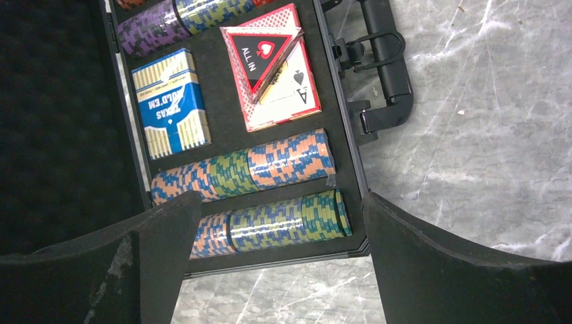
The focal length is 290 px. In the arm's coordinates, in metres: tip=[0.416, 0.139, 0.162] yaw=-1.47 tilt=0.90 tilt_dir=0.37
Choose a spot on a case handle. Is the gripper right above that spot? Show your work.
Case handle: at (386, 47)
Where the gripper would land: (322, 181)
Error right in the picture ≈ 0.050 m
Error up in the picture ≈ 0.115 m
Picture right, in the arm's axes = (cos(yaw), sin(yaw)) = (cos(-1.47), sin(-1.47)) = (0.101, -0.995)
Picture up, in the arm's axes = (-sin(yaw), cos(yaw)) = (0.995, 0.101)
Move = error right × picture right + error up × picture up = 0.050 × (0.101, -0.995) + 0.115 × (0.995, 0.101) = (0.119, -0.038) m
Goal = tip + move = (0.416, 0.139) + (0.119, -0.038) = (0.535, 0.101) m
Distance to move = √(0.119² + (-0.038)²) = 0.125 m
Lined up (within 0.02 m)? 0.125 ≥ 0.02, so no
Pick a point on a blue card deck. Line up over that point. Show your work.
Blue card deck: at (170, 102)
Where the gripper would land: (322, 181)
Error right in the picture ≈ -0.142 m
Error up in the picture ≈ 0.071 m
Picture right, in the arm's axes = (cos(yaw), sin(yaw)) = (cos(-1.47), sin(-1.47)) = (0.101, -0.995)
Picture up, in the arm's axes = (-sin(yaw), cos(yaw)) = (0.995, 0.101)
Move = error right × picture right + error up × picture up = -0.142 × (0.101, -0.995) + 0.071 × (0.995, 0.101) = (0.056, 0.148) m
Goal = tip + move = (0.416, 0.139) + (0.056, 0.148) = (0.472, 0.287) m
Distance to move = √(0.056² + 0.148²) = 0.158 m
Lined up to begin with (within 0.02 m)? 0.158 ≥ 0.02, so no
